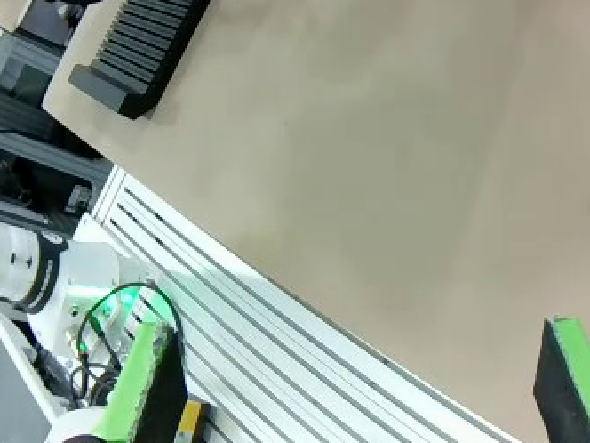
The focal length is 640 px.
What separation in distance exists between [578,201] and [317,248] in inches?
9.64

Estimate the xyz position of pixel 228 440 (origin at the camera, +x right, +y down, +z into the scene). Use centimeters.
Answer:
(-9.0, 28.9, 81.0)

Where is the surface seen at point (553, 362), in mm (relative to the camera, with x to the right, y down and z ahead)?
(51, 29, 118)

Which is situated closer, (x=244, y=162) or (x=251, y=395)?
(x=244, y=162)

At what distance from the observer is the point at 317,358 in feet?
2.460

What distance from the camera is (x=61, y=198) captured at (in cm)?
267.9

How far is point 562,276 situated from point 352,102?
0.269 metres

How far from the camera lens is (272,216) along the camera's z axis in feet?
2.096

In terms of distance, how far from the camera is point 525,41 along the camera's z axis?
19.78 inches

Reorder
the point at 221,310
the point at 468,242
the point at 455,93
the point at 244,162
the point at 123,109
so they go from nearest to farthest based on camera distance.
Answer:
the point at 468,242 → the point at 455,93 → the point at 244,162 → the point at 123,109 → the point at 221,310

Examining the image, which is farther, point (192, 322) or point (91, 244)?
point (91, 244)

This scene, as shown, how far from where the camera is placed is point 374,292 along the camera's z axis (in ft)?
1.791

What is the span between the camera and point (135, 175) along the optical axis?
0.803 m

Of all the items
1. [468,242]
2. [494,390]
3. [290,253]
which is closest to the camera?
[494,390]

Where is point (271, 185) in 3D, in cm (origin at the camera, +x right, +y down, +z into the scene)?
(-2.5, -3.6, 65.0)

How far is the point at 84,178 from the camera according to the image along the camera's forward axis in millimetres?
2426

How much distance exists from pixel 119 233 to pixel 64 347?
0.213 meters

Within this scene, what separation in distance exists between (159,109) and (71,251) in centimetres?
30.5

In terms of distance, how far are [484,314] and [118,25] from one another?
2.249 ft

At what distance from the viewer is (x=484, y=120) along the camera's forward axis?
1.685 feet

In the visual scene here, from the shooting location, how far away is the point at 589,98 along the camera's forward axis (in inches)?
17.98

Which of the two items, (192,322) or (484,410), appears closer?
(484,410)

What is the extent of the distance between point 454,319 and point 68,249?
0.671 meters
